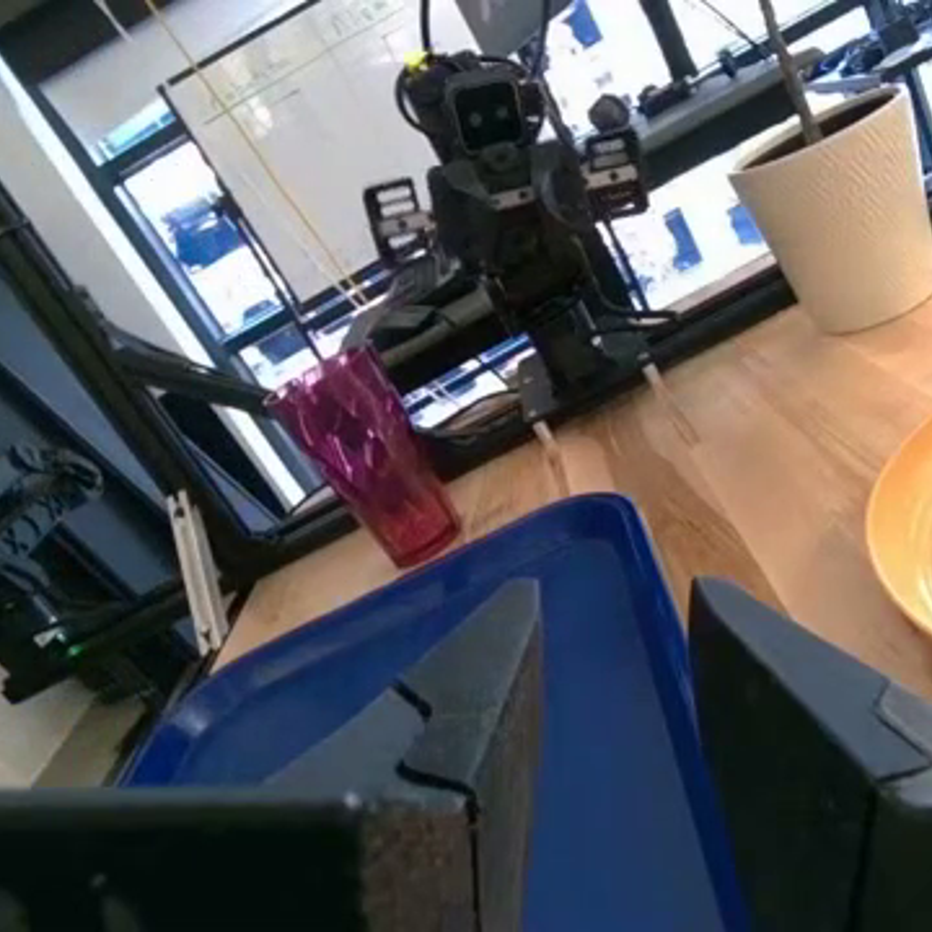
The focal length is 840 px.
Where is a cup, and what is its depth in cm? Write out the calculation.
Position in the image: (368, 454)
Opposite edges: (332, 487), (416, 435)
Span in the image = √((416 − 332)² + (487 − 435)²) = 99 px
Actual span ≈ 7.2 cm
Distance from the camera = focal length × actual span ÷ span in the image = 840 × 7.2 ÷ 99 = 61.1 cm
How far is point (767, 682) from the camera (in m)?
0.08
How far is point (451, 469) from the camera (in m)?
0.79
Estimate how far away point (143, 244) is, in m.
3.55
